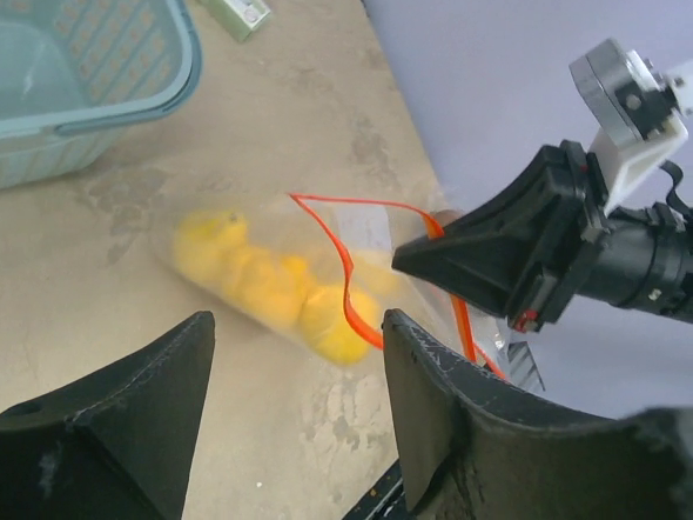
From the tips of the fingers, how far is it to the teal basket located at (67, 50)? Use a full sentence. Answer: Distance from the claw tips to the teal basket located at (67, 50) is estimated at 43.2 cm.
